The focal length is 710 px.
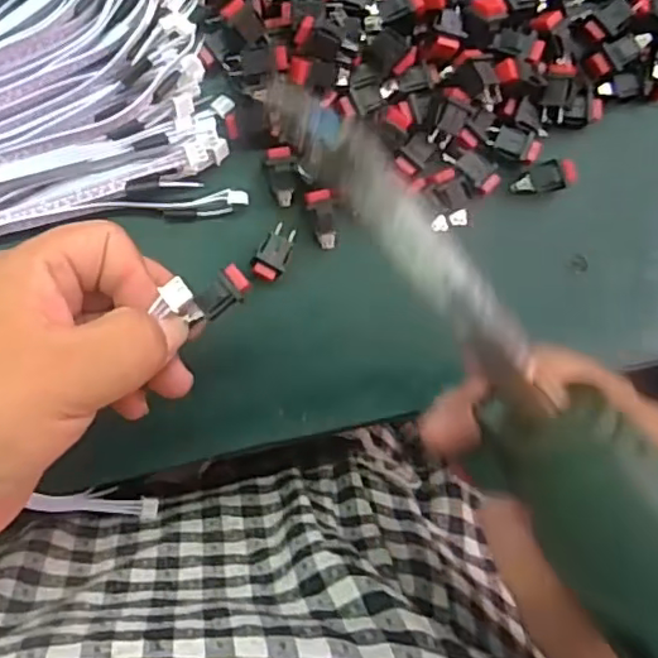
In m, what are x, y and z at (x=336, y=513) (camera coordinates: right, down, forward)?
(0.000, 0.078, 0.339)

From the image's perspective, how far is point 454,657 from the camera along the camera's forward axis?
0.240m

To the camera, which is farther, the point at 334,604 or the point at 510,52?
the point at 510,52

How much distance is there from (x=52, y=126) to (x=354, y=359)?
0.522 ft

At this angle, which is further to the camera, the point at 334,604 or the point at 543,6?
the point at 543,6

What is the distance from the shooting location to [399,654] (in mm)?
231

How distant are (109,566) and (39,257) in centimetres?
14.1

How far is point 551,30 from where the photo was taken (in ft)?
1.026

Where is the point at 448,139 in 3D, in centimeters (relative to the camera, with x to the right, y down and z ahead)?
(5.1, -8.4, 31.3)

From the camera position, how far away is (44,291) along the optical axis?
8.49 inches

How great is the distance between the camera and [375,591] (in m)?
0.259

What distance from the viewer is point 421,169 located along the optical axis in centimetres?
31.4

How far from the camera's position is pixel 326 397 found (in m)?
0.317

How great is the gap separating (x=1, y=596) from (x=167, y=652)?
0.087 meters

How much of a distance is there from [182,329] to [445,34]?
0.173 meters

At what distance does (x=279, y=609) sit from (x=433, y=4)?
9.64 inches

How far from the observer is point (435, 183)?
31.5 cm

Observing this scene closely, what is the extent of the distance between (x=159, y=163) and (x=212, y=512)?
0.157 metres

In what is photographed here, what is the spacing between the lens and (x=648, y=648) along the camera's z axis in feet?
0.652

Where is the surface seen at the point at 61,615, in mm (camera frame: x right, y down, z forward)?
(-90, 94, 245)
